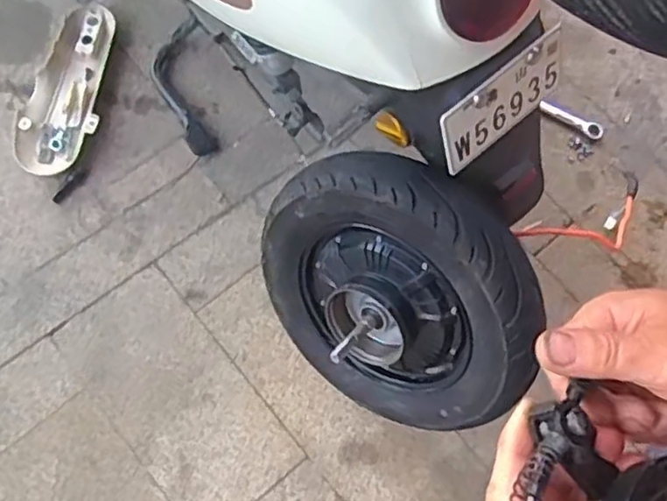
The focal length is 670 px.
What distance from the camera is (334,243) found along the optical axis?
2.877 ft

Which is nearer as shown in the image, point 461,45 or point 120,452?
point 461,45

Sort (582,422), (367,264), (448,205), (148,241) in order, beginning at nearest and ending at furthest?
(582,422) → (448,205) → (367,264) → (148,241)

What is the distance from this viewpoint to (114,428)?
3.336 ft

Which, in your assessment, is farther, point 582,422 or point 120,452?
point 120,452

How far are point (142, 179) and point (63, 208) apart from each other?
13.7 cm

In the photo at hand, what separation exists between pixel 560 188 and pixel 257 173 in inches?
20.36

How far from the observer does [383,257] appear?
0.841m

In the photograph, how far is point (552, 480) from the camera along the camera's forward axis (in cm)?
31.5

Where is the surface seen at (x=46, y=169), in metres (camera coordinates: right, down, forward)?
(-0.473, -0.134, 1.111)

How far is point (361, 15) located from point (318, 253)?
37.3 centimetres

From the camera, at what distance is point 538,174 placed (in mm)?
830

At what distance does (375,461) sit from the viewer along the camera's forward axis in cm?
100.4

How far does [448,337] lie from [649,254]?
1.568 ft

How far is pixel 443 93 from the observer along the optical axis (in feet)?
2.302

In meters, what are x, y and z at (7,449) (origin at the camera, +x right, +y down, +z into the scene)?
(-0.487, 0.297, 1.006)

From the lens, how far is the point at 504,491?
11.60 inches

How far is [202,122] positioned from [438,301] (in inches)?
22.14

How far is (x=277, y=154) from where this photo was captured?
1.148 metres

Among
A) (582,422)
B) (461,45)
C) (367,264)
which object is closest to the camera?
(582,422)

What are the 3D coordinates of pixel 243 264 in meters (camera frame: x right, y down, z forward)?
(-0.145, 0.022, 1.091)

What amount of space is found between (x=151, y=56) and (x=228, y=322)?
1.649 ft
